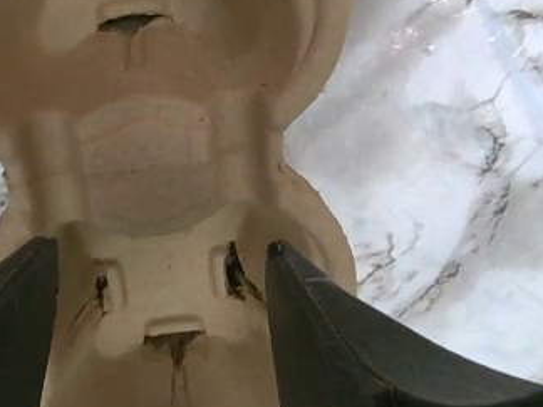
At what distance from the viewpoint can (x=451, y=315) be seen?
0.912ft

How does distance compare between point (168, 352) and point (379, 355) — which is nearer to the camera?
point (379, 355)

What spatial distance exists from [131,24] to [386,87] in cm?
9.3

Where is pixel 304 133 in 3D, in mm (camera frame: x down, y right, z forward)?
(-25, 11, 235)

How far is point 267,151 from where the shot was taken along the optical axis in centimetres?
16.8

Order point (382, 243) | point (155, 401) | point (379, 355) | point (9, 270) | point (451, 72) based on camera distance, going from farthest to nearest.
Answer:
point (382, 243) → point (451, 72) → point (155, 401) → point (9, 270) → point (379, 355)

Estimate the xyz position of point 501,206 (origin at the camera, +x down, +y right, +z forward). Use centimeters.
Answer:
(0.1, 8.7, 26.1)

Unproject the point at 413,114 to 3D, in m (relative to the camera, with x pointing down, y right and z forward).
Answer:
(-0.032, 0.050, 0.240)

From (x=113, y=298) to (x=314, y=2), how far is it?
0.121 m

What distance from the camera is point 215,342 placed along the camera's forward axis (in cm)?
23.1

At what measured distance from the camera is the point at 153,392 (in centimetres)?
21.5

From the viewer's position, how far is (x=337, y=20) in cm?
15.6

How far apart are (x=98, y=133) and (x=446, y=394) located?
0.376 ft

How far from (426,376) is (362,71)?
167 millimetres

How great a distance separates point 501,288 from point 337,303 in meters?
0.191

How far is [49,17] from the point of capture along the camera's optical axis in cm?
18.1

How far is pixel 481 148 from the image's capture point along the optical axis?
0.250 m

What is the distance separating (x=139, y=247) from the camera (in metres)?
0.214

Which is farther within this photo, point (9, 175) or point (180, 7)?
point (180, 7)

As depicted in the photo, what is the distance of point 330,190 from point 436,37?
64 millimetres

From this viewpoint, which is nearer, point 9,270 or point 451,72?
point 9,270

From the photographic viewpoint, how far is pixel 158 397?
0.214m

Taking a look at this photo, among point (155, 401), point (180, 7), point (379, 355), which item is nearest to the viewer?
point (379, 355)
